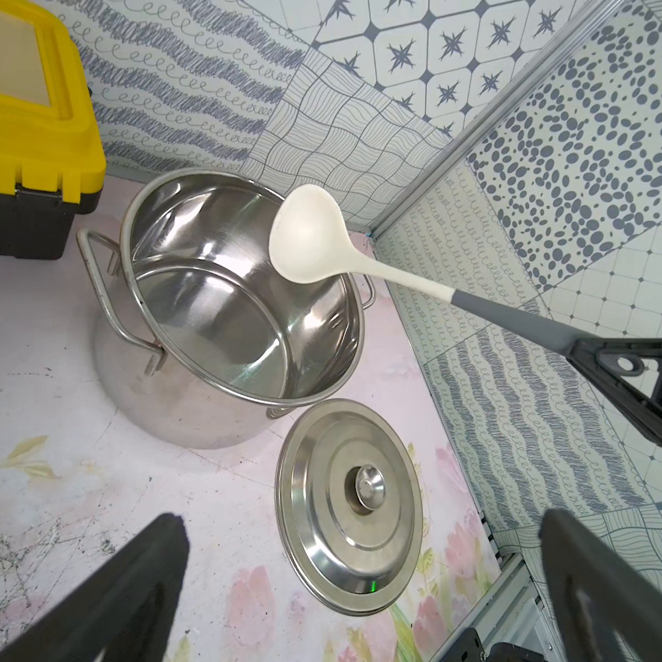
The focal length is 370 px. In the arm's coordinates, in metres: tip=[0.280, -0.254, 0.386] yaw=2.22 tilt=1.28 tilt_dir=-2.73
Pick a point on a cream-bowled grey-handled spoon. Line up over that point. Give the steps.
Cream-bowled grey-handled spoon: at (312, 249)
Spot straight below the gripper: (96, 631)
Error right in the picture ≈ 0.019 m
Error up in the picture ≈ 0.215 m
Picture right, in the arm's axes = (cos(yaw), sin(yaw)) = (cos(2.22), sin(2.22)) = (-0.605, 0.797)
Picture up, in the arm's axes = (-sin(yaw), cos(yaw)) = (-0.797, -0.605)
Move = error right × picture right + error up × picture up = 0.019 × (-0.605, 0.797) + 0.215 × (-0.797, -0.605) = (-0.183, -0.115) m
New position = tip + move = (0.280, -0.254) + (-0.183, -0.115) = (0.097, -0.369) m
Length of the move = √((-0.183)² + (-0.115)²) = 0.216 m
Lined up before moving (within 0.02 m)? 0.216 ≥ 0.02, so no
